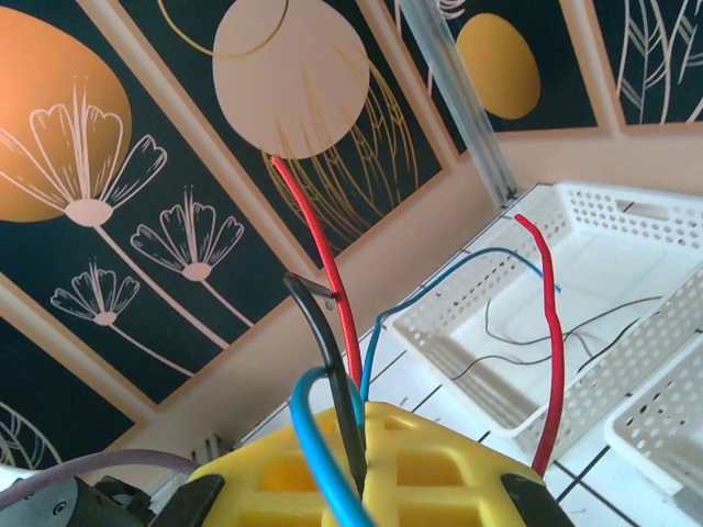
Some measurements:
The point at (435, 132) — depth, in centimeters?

approximately 80.4 centimeters

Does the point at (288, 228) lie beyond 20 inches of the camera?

yes

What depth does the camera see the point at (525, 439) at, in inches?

approximately 15.0 inches

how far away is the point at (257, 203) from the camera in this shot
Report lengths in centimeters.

approximately 70.2 centimeters

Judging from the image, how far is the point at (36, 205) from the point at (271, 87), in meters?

approximately 0.370 meters

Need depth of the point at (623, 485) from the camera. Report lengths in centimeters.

approximately 37.0 centimeters

